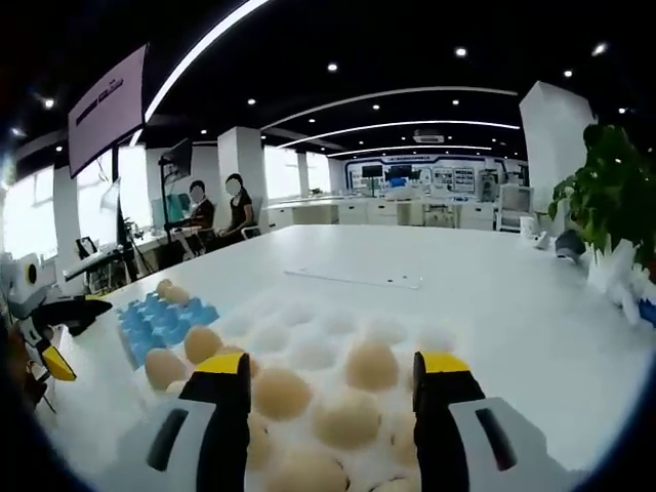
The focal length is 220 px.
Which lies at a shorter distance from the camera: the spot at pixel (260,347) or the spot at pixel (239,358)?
spot at pixel (239,358)
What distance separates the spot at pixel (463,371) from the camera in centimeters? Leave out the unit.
7.4
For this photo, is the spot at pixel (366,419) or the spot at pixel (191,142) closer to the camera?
spot at pixel (366,419)
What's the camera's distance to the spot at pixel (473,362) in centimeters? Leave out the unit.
17.6
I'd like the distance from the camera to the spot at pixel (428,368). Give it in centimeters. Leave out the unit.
8.4
